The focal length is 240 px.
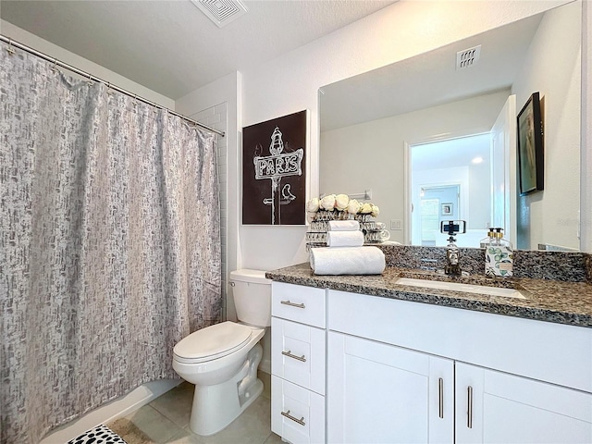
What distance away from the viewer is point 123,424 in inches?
52.2

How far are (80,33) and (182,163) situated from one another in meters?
0.98

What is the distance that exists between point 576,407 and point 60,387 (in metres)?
1.94

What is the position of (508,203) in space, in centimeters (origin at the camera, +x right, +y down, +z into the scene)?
(97, -9, 110)

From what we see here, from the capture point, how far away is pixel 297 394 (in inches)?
42.8

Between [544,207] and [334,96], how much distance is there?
1200 mm

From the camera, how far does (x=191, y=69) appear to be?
1.88 meters

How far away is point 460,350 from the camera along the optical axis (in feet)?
2.50

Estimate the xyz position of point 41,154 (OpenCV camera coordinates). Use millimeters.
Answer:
(-1168, -307, 1101)

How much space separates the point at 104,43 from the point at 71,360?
192 centimetres

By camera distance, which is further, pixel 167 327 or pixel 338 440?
pixel 167 327

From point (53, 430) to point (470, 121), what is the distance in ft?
8.07

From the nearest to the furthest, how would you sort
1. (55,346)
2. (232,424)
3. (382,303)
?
(382,303) < (55,346) < (232,424)

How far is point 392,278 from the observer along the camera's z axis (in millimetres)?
1055

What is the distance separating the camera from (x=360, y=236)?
47.2 inches

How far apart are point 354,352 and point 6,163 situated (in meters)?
1.61

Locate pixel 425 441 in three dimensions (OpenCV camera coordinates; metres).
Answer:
(0.44, 0.75, 0.82)

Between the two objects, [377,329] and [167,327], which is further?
[167,327]

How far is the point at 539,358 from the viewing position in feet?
2.18

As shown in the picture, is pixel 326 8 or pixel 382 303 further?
pixel 326 8

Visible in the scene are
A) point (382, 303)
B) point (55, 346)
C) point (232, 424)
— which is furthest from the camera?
point (232, 424)

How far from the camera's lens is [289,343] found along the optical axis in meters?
1.11

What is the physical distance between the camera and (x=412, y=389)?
838 millimetres
